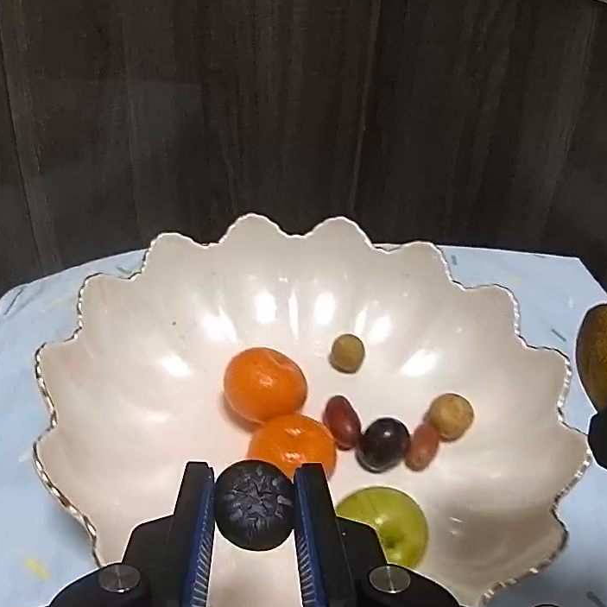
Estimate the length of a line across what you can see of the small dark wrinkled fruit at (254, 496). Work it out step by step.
True span ~ 2.1 cm
Opposite edges: (254, 460), (254, 551)
Apparent span = 551 - 460 = 91 px
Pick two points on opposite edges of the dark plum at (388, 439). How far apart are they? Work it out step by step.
True span ~ 3.2 cm
Opposite edges: (362, 466), (403, 425)
Apparent span = sqrt((403 - 362)**2 + (466 - 425)**2) = 58 px
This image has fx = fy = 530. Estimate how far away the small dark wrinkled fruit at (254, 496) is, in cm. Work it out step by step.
Depth = focal length * true span / apparent span = 530 * 2.1 / 91 = 12.2 cm
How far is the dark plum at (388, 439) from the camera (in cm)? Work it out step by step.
Depth = focal length * true span / apparent span = 530 * 3.2 / 58 = 29.2 cm
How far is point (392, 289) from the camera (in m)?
0.349
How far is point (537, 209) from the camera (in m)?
0.502
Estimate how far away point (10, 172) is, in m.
0.389
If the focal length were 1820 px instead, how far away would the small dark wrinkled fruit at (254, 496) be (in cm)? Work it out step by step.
Depth = focal length * true span / apparent span = 1820 * 2.1 / 91 = 42.0 cm
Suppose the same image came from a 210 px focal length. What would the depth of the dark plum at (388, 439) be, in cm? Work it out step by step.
Depth = focal length * true span / apparent span = 210 * 3.2 / 58 = 11.6 cm
